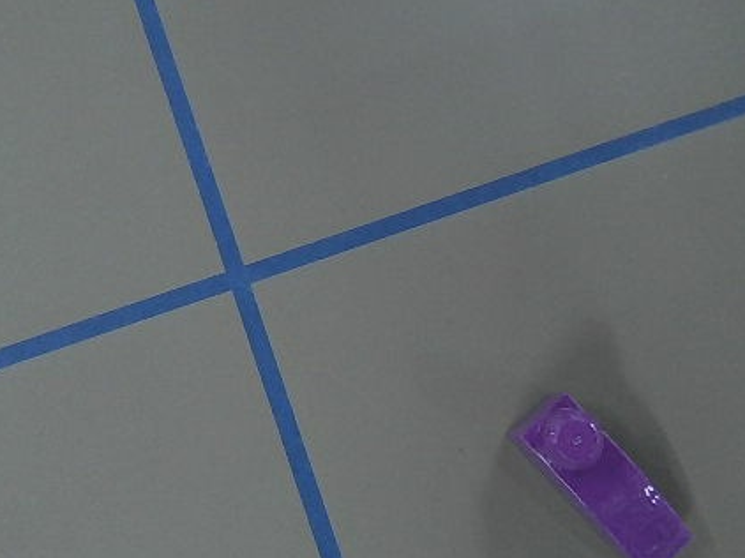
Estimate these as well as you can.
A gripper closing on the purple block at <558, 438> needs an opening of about 32mm.
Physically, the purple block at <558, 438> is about 94mm in length.
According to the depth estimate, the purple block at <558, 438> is 362mm from the camera.
